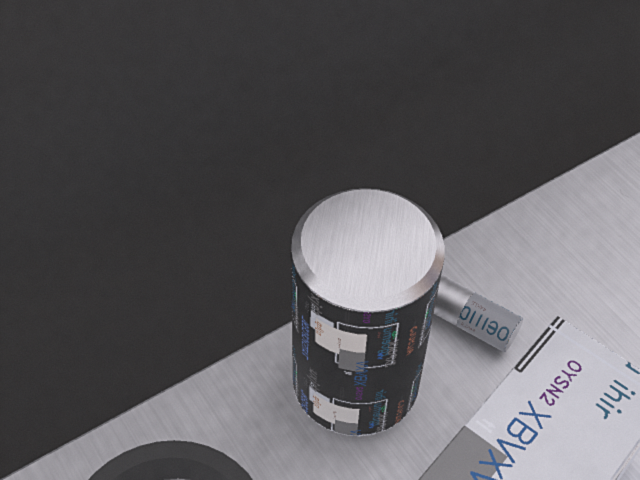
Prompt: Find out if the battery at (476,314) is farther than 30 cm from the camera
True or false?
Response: true

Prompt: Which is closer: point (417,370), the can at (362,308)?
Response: can at (362,308)

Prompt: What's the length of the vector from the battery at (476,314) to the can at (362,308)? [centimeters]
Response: 13.5

